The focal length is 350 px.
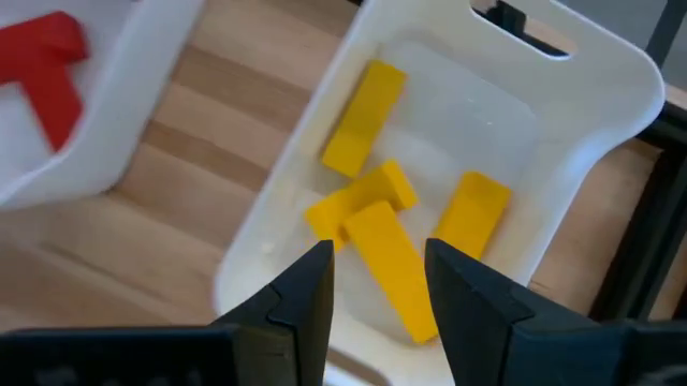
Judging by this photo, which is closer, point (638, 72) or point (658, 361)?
point (658, 361)

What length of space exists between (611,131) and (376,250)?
0.140 m

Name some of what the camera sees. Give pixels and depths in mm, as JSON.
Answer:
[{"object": "yellow bar", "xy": [392, 272], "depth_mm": 213}]

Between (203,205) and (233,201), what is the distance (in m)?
0.020

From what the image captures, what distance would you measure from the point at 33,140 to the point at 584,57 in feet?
1.072

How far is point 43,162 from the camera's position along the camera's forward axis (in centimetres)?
22.3

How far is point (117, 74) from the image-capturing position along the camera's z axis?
0.589 feet

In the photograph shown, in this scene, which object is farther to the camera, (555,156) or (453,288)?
(555,156)

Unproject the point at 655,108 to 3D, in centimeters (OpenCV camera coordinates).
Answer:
(13.9, -3.9, 15.7)

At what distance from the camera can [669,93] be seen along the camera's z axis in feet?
0.753

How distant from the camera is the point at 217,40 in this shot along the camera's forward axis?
229mm

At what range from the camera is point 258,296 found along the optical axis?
0.070 meters

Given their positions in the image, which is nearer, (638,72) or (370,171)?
(638,72)

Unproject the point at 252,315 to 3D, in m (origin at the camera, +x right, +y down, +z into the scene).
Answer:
(-0.017, 0.022, 0.062)

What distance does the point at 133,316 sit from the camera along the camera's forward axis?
0.747 ft

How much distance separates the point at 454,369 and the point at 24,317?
27.8 centimetres

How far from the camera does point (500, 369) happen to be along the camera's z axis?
6.4cm

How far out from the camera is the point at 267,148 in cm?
23.1
